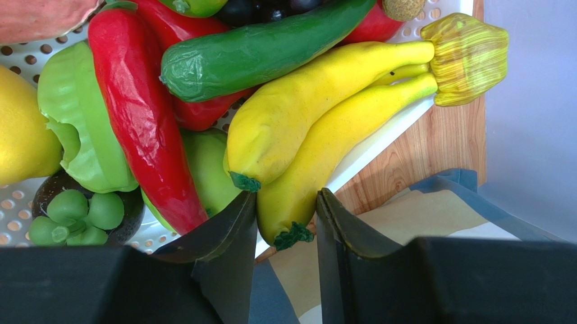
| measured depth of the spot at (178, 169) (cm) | 15.0 |
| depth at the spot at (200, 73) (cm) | 13.0 |
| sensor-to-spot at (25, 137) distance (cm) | 15.6 |
